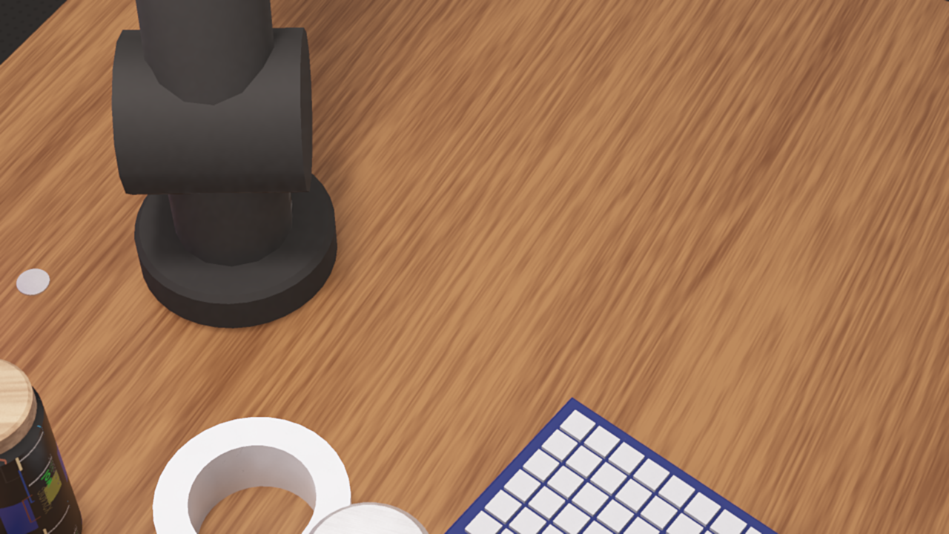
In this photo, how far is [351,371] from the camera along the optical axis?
108.7 centimetres

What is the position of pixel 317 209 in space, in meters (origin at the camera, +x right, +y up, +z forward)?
(-0.107, 0.039, 1.128)

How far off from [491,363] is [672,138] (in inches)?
9.65

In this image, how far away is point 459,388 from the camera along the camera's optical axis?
42.52 inches

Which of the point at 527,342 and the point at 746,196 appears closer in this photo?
the point at 527,342

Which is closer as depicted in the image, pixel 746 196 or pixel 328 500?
pixel 328 500

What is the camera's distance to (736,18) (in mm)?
1302

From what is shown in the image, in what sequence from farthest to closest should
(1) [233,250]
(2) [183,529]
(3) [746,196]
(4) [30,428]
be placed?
(3) [746,196], (1) [233,250], (2) [183,529], (4) [30,428]

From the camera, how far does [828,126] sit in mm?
1230

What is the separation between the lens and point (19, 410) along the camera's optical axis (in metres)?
0.889

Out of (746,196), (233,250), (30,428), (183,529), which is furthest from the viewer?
(746,196)

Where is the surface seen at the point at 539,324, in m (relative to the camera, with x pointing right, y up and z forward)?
(0.044, -0.039, 1.113)

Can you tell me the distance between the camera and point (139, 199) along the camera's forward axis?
3.865ft

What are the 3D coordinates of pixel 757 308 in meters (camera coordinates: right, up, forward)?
(0.193, -0.029, 1.123)

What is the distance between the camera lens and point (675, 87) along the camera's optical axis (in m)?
1.254

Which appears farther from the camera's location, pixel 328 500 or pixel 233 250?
pixel 233 250

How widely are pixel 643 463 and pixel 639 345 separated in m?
0.102

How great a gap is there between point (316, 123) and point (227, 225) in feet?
0.611

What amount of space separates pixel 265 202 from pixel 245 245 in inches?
1.44

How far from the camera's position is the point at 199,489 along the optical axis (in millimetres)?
994

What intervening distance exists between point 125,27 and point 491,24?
0.939 feet

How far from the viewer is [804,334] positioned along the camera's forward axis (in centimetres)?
111.1

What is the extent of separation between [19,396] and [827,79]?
66.8cm
